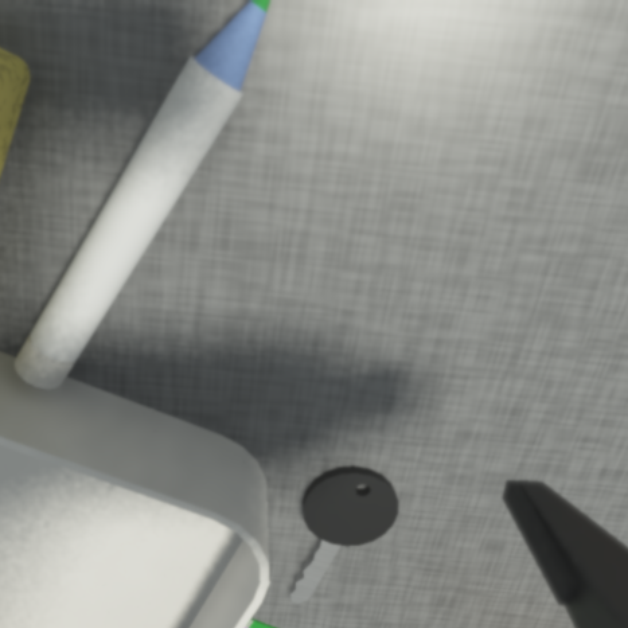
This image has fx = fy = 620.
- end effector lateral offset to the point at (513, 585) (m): right: 0.09
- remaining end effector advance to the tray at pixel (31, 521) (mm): 48
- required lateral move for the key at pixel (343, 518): right
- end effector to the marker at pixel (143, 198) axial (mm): 39
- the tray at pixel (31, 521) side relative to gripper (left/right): left
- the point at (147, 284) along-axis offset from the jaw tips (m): 0.05
